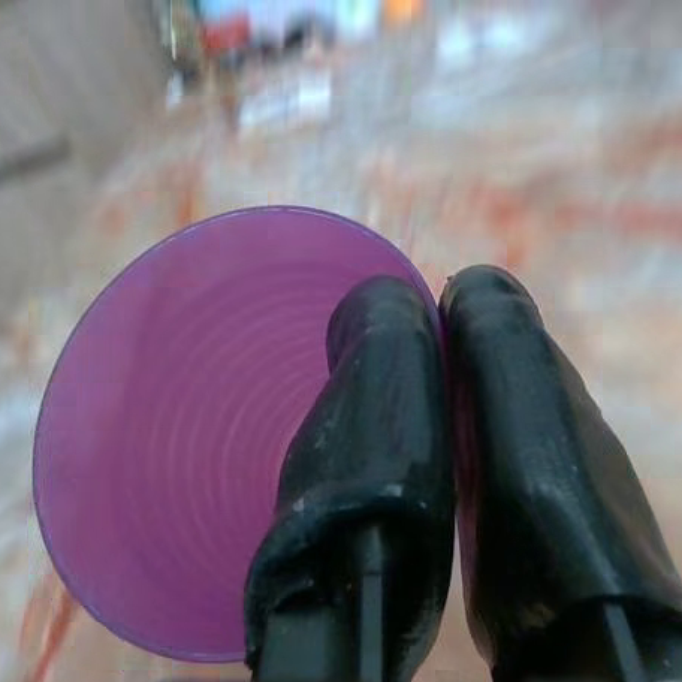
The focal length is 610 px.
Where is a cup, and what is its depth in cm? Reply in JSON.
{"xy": [189, 434], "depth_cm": 11.2}
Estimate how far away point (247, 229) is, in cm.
10.5
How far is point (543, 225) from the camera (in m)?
0.319
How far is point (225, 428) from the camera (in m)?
0.116
